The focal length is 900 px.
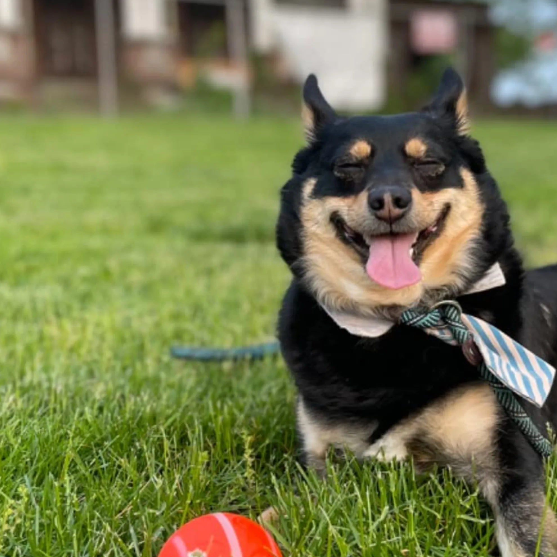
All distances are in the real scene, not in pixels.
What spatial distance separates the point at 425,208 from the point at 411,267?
0.15 m

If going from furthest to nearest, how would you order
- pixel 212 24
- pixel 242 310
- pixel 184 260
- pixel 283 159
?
pixel 212 24 > pixel 283 159 > pixel 184 260 > pixel 242 310

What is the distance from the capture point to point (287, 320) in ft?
8.02

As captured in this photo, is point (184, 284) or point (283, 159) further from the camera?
point (283, 159)

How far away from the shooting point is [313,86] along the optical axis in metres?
2.64

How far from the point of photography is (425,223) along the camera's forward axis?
2259 millimetres

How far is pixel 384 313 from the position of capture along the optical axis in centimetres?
227

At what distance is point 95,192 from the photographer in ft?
28.9

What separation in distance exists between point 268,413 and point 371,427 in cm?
67

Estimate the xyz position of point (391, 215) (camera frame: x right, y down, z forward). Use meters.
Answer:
(0.28, -0.15, 2.19)

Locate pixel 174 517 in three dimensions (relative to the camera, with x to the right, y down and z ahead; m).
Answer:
(-0.24, 0.55, 2.09)

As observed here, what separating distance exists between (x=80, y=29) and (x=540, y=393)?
75.7ft

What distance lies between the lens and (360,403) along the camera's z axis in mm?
2150

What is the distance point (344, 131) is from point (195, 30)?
73.6 ft

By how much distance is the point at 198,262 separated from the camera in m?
5.51

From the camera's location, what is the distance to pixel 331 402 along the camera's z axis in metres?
2.19

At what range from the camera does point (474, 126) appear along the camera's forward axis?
2131 cm

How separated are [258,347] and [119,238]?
3.28 meters

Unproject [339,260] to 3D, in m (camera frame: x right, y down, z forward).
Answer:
(0.16, -0.05, 2.35)

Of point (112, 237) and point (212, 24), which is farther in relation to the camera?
point (212, 24)

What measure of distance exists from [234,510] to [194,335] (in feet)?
5.54

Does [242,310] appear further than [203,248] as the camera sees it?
No

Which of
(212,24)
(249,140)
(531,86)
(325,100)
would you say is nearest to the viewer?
(325,100)
